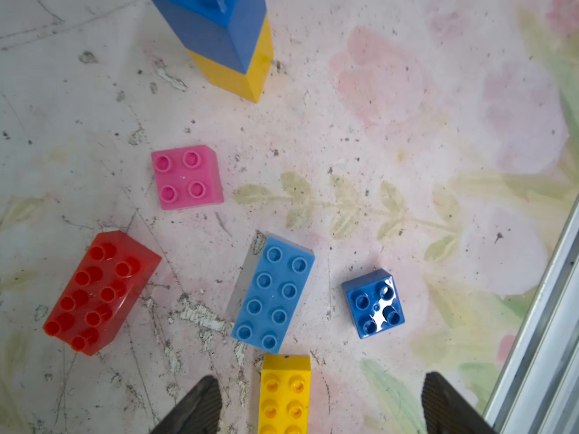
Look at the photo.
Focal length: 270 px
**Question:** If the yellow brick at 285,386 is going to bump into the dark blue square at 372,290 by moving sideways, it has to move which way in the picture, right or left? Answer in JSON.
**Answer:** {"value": "right"}

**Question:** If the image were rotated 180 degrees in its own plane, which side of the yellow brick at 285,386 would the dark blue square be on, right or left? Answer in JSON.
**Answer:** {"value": "left"}

